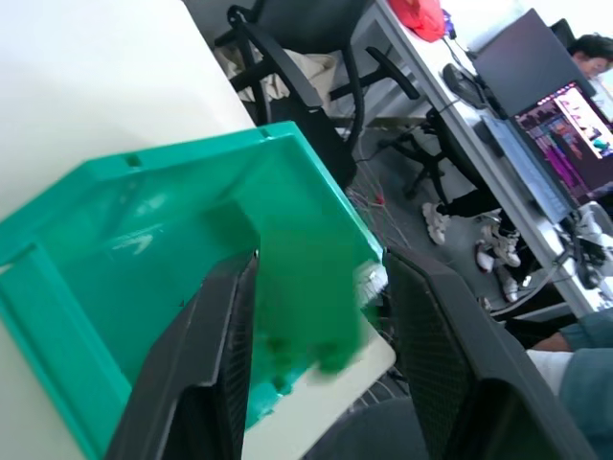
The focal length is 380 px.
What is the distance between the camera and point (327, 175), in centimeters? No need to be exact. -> Around 32 cm
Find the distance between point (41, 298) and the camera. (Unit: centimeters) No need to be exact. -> Around 18 cm
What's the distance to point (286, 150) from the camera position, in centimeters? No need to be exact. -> Around 32 cm
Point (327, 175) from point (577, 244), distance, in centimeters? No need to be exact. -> Around 109 cm
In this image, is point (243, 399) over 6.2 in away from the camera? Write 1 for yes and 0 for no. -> 0
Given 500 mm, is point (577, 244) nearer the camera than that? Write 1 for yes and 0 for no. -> 0
